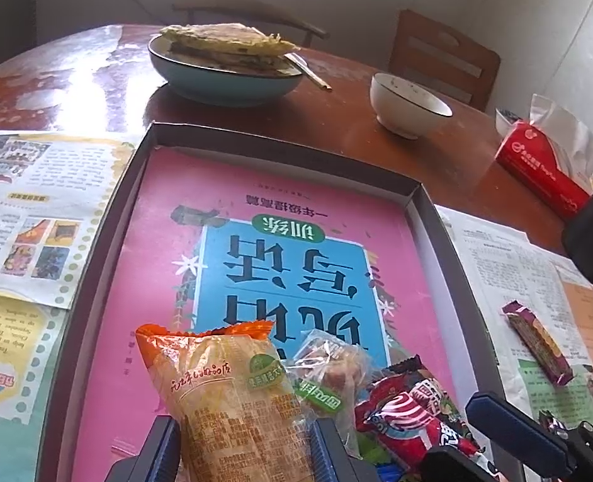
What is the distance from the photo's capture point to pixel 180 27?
0.392 m

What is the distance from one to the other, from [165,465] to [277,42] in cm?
43.3

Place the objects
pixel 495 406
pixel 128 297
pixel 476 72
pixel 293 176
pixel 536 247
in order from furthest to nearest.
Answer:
pixel 476 72 → pixel 536 247 → pixel 293 176 → pixel 128 297 → pixel 495 406

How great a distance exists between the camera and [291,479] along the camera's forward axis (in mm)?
98

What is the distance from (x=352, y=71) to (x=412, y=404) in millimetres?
647

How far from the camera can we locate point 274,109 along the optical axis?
0.438 m

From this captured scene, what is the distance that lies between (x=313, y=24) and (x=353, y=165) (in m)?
1.129

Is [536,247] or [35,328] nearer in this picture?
[35,328]

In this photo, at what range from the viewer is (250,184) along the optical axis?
0.289 meters

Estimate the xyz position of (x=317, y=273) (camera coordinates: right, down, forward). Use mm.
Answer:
(13, 20, 248)

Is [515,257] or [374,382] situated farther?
[515,257]

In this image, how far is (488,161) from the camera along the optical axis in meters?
0.573

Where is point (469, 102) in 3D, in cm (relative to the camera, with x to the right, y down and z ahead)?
(62.6, -52.5, 125.1)

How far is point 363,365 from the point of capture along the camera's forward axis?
0.166 meters

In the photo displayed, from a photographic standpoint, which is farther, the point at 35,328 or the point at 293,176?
the point at 293,176

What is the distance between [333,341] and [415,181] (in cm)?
20.3

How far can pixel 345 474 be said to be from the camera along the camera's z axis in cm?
8.1

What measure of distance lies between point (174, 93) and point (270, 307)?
1.019ft

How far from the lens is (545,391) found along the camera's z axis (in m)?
0.258

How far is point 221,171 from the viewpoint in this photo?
0.288 m

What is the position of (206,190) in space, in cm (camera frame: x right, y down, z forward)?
(-6.3, -3.7, 27.0)

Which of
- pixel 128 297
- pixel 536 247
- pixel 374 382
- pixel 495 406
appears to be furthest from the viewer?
pixel 536 247

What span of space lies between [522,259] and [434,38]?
3.422 ft
